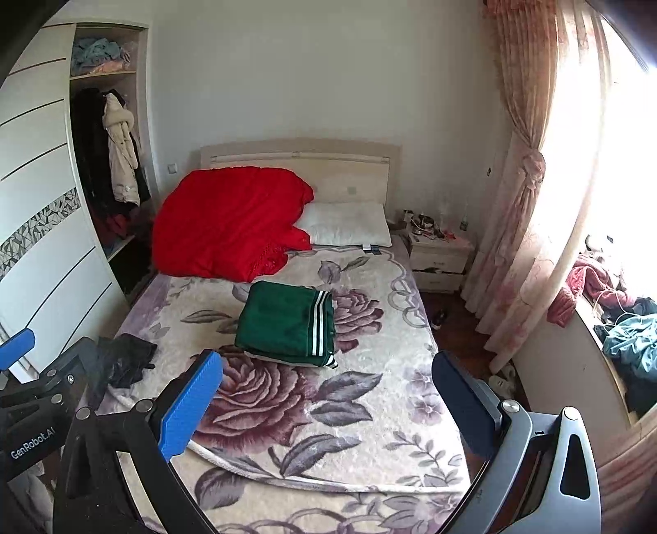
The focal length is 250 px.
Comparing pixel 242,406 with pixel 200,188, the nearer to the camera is pixel 242,406.
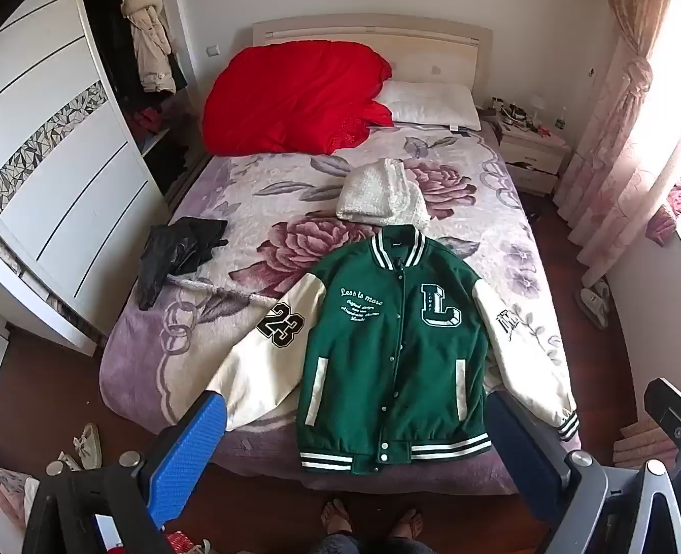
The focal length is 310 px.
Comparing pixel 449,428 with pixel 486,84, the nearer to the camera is pixel 449,428.
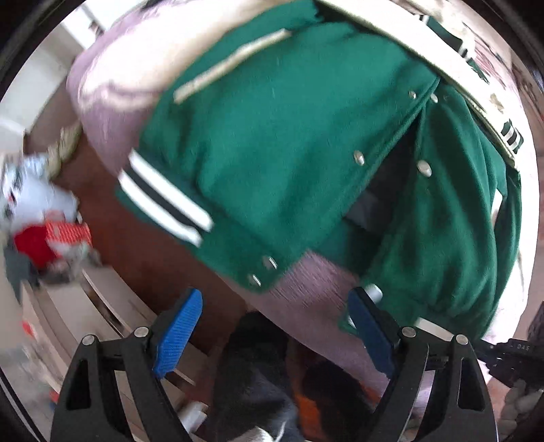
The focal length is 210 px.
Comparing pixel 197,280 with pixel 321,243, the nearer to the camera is pixel 321,243.
